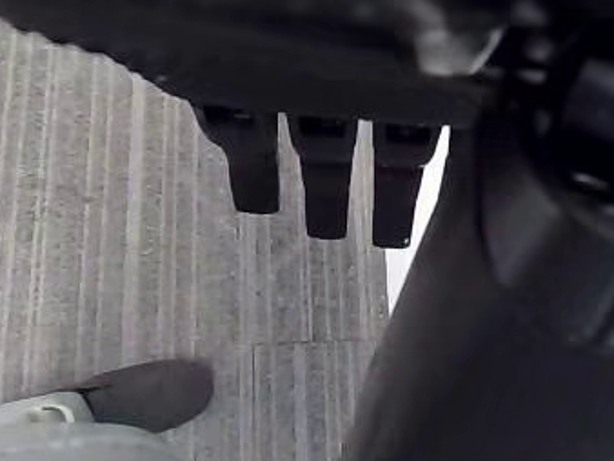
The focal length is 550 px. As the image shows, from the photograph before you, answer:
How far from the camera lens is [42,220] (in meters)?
0.66

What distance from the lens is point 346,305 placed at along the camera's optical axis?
0.67 meters

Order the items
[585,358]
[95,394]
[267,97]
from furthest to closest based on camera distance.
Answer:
[95,394] > [267,97] > [585,358]

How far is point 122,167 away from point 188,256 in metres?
0.13

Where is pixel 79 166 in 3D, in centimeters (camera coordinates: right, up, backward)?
(-24.6, 7.1, -68.2)

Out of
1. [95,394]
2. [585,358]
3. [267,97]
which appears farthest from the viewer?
[95,394]

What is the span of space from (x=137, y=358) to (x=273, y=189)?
21.02 inches

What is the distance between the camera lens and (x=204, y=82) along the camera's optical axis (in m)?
0.07

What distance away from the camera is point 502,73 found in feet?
0.17

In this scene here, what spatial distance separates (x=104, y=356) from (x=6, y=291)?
4.63 inches

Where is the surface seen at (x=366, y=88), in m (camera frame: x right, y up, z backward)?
(0.007, 0.016, -0.063)

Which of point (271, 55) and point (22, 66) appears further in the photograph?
point (22, 66)

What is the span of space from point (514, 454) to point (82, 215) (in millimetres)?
665

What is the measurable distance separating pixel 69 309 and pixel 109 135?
0.20m

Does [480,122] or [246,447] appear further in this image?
[246,447]

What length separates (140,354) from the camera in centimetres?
63.4

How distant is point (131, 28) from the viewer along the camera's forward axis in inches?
2.22

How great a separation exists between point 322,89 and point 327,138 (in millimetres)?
49

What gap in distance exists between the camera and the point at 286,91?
70mm

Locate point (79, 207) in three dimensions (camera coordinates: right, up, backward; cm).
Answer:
(-24.2, 2.4, -67.0)

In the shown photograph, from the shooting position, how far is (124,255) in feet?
2.17

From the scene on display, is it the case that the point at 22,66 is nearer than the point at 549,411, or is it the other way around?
the point at 549,411

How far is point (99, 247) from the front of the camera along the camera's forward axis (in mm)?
661
